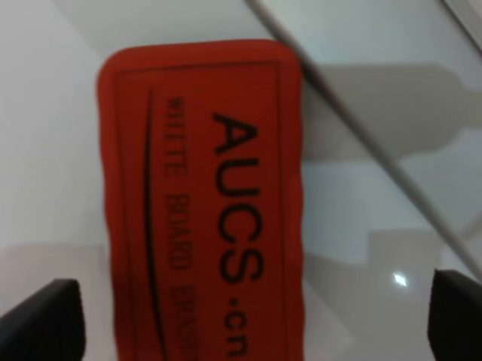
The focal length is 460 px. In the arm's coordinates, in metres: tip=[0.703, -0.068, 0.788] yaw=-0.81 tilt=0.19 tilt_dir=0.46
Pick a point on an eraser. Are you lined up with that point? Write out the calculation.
Eraser: at (203, 195)
Going straight down, the gripper lands at: (245, 268)
Gap right in the image ≈ -0.013 m
Gap up in the image ≈ 0.023 m
Image right, in the arm's axes = (cos(yaw), sin(yaw)) = (cos(-0.81), sin(-0.81)) = (0.689, -0.724)
Image up, in the arm's axes = (-sin(yaw), cos(yaw)) = (0.724, 0.689)
Move = gap right * image right + gap up * image up = -0.013 * (0.689, -0.724) + 0.023 * (0.724, 0.689) = (0.008, 0.025) m
Target = tip + move = (0.703, -0.068) + (0.008, 0.025) = (0.711, -0.043) m
Length of the move = sqrt(0.008^2 + 0.025^2) = 0.026 m
Lined up (within 0.02 m)? 0.026 >= 0.02, so no
